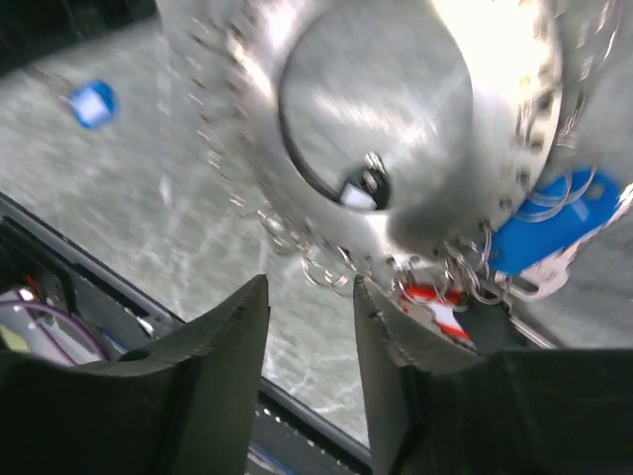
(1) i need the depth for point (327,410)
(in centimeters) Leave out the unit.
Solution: 26.5
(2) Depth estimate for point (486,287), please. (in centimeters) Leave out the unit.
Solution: 15.9
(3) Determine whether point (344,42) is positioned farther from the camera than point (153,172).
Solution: No
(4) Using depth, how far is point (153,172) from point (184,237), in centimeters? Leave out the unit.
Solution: 4.6
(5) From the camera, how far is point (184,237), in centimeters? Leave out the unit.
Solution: 26.4
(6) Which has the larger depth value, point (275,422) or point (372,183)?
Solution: point (275,422)
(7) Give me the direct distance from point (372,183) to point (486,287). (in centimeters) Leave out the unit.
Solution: 6.4
